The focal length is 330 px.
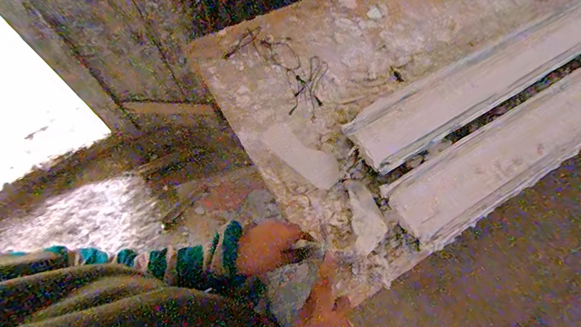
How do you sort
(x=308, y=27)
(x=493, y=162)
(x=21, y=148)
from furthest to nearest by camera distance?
(x=21, y=148), (x=308, y=27), (x=493, y=162)

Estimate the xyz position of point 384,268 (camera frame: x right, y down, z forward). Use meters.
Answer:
(0.149, 0.166, 0.526)

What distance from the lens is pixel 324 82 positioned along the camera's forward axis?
666mm

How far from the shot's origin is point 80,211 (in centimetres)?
133.4

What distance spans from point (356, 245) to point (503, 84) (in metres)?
0.415

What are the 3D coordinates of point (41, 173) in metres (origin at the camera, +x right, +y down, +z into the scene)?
(-1.007, 0.042, 1.350)

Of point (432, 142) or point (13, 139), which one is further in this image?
point (13, 139)

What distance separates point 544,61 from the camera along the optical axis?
648 mm

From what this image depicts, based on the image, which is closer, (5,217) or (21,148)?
(5,217)

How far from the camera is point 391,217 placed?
540mm

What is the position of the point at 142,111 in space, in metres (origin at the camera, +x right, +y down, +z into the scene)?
(-0.578, -0.202, 1.306)

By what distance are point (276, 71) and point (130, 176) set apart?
0.982 meters

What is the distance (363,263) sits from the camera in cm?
52.9

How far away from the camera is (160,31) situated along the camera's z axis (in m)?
0.940

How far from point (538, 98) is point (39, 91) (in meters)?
1.871

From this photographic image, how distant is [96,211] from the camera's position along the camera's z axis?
52.54 inches

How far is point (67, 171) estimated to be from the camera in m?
1.365

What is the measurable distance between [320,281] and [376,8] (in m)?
0.614

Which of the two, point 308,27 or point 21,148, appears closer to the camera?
point 308,27

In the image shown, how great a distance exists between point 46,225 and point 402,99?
4.575ft

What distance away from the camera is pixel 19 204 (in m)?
1.312

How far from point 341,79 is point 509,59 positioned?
32.9 cm

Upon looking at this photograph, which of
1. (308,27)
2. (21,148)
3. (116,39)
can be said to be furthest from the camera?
(21,148)
